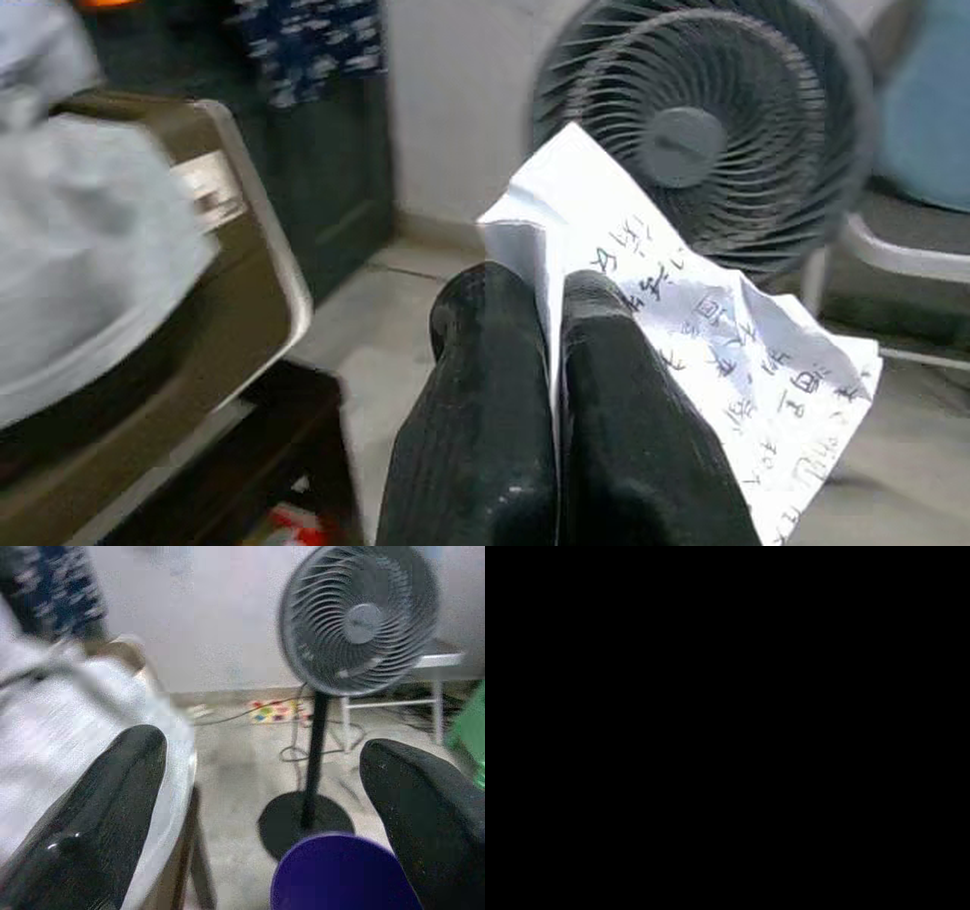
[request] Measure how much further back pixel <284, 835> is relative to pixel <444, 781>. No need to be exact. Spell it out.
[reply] eight hundred sixty-two millimetres
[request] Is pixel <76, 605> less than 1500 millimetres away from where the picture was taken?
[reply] yes
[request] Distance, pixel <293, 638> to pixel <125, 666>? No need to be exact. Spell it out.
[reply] two hundred eighty-three millimetres
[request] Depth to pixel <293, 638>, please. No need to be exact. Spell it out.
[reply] five hundred three millimetres
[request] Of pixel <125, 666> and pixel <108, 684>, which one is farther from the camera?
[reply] pixel <125, 666>
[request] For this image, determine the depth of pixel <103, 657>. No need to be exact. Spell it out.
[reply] three hundred thirty-two millimetres
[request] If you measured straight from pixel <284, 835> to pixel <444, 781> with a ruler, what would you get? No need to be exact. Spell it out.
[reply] nine hundred twenty millimetres
